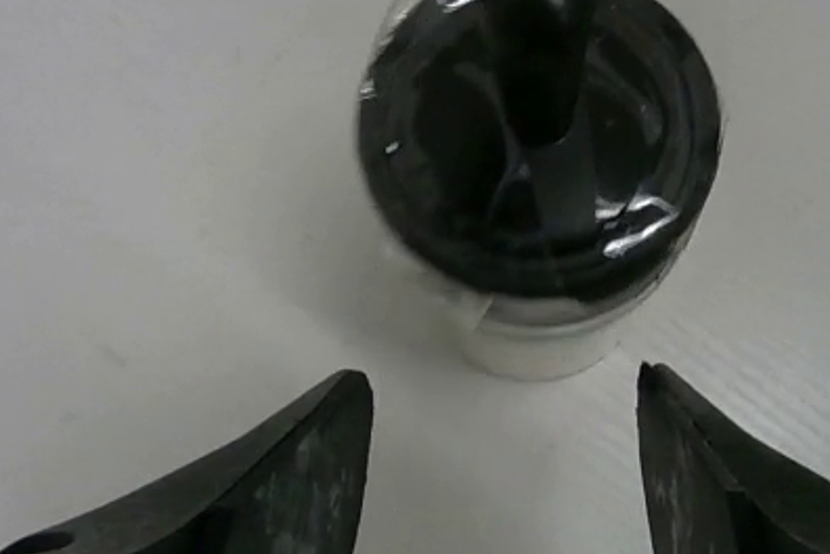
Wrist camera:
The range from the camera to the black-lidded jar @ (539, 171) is thirteen centimetres.
